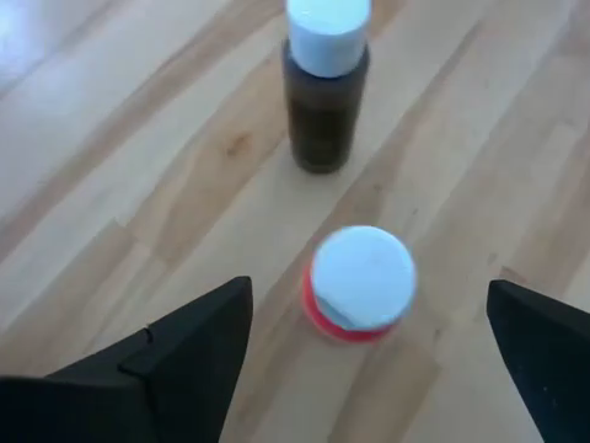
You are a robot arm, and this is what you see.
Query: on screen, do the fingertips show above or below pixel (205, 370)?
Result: Above.
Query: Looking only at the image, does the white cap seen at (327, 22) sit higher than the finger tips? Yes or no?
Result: Yes.
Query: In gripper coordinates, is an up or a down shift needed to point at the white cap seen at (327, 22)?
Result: up
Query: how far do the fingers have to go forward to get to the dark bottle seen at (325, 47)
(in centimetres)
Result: 4
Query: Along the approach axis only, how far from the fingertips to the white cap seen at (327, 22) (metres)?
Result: 0.04
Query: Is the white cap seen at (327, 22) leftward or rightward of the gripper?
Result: left
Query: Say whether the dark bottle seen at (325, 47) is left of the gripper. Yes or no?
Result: Yes.
